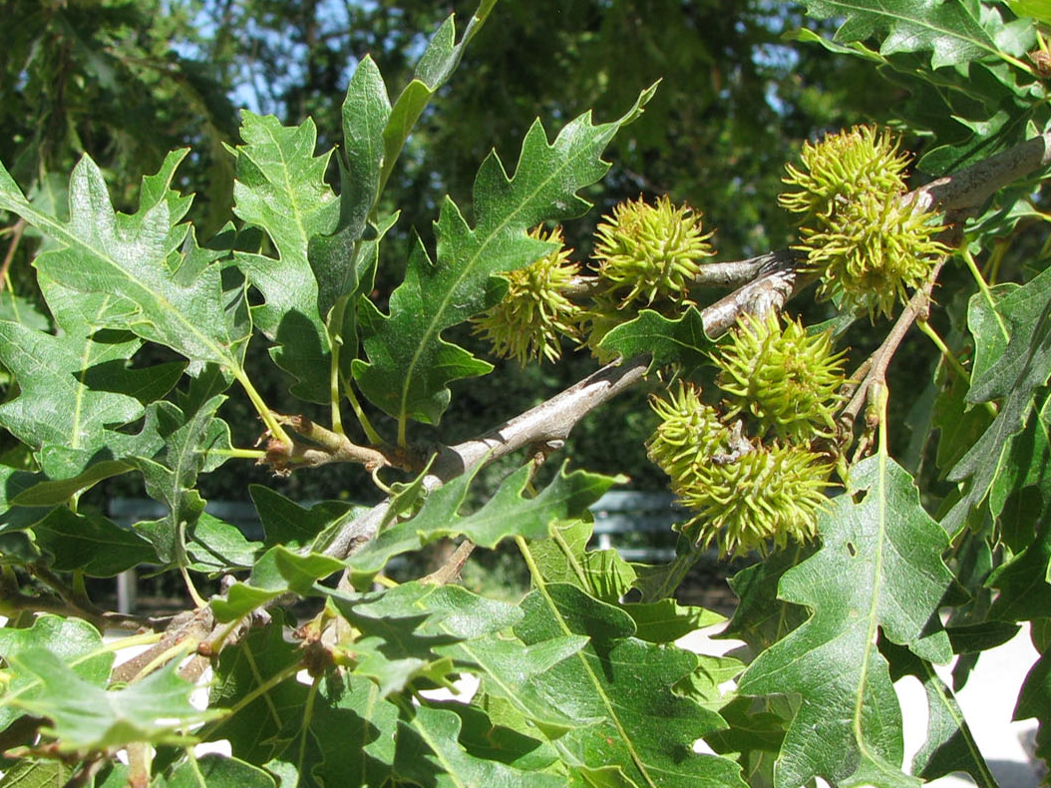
- What's the actual width across the cluster of spiky burs seen at (622, 272)?
- 3.0cm
- Would you mind estimating how wide the thin twig seen at (701, 278) is?
- 0.5cm
- How long is the green stem seen at (335, 373) in reality?
- 2.4cm
- Compute the norm of the vector from the thin twig seen at (701, 278) to the green stem seen at (335, 373).
- 7.9cm
- What's the biggest dimension of the cluster of spiky burs seen at (622, 272)?
- 5.1cm
